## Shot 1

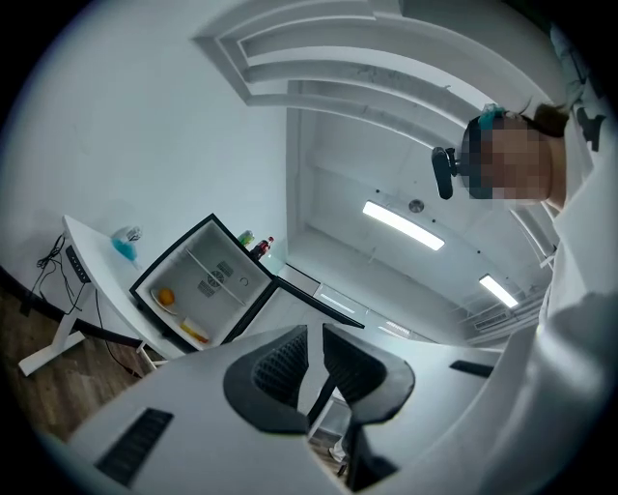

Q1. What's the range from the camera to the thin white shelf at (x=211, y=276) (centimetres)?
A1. 65

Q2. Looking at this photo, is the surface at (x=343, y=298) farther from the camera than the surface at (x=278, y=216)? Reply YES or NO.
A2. YES

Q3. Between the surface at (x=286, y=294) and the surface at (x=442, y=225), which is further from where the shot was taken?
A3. surface at (x=442, y=225)

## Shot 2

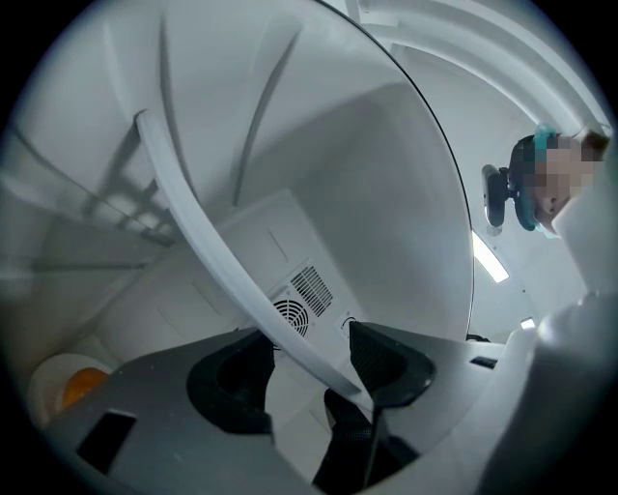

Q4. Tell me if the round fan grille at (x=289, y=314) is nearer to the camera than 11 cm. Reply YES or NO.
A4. NO

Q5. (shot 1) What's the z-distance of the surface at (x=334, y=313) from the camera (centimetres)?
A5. 53

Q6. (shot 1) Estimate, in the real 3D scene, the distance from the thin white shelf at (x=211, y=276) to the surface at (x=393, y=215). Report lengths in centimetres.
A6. 190

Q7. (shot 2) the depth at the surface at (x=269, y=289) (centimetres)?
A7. 20

